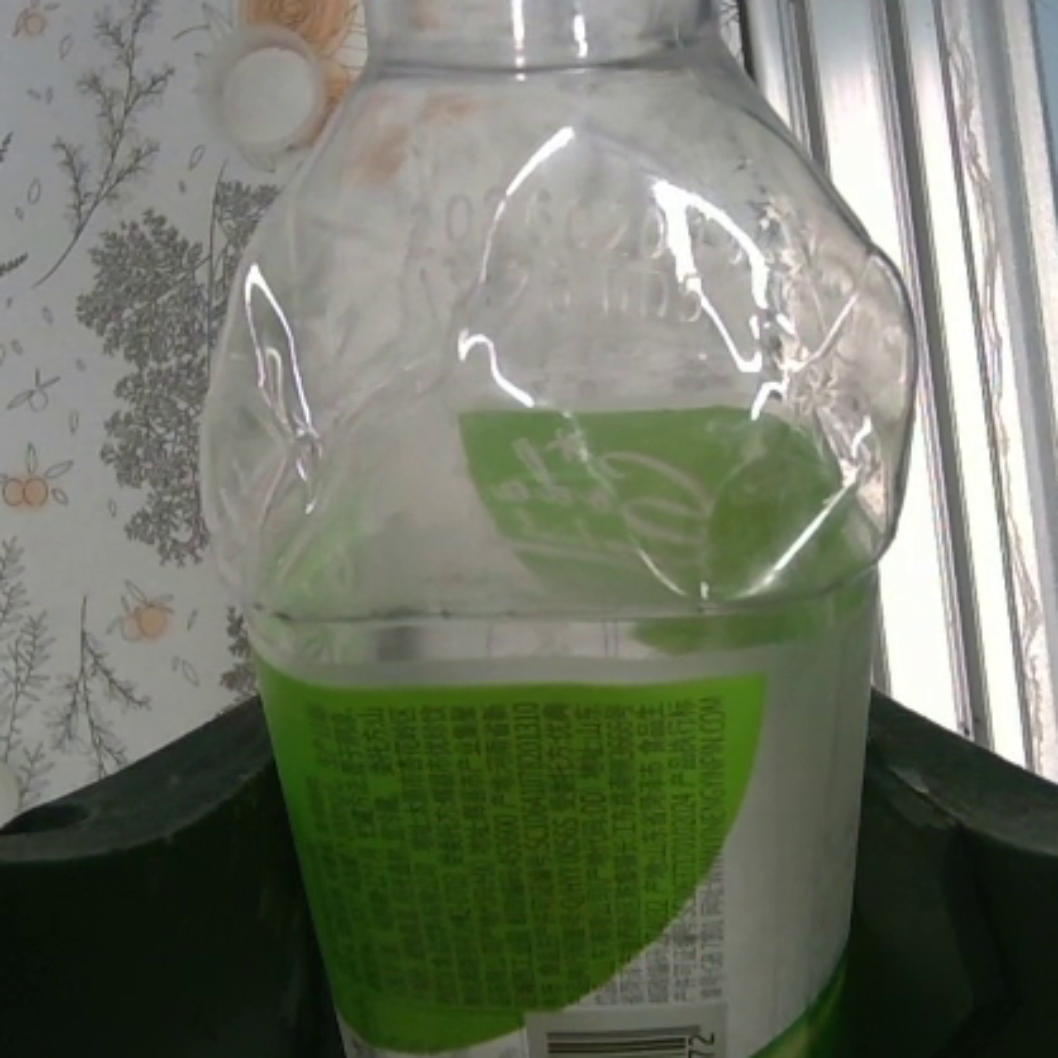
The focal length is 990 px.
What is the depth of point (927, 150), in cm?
31.7
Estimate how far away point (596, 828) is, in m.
0.074
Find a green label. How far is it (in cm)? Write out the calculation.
Pixel: (499, 839)
Edges: (302, 857), (712, 867)
Apparent span = √((712 − 302)² + (867 − 857)²) = 410 px
True span ≈ 3.4 cm
Distance from the camera = focal length × true span ÷ apparent span = 990 × 3.4 ÷ 410 = 8.2 cm
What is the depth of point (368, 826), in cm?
7.7
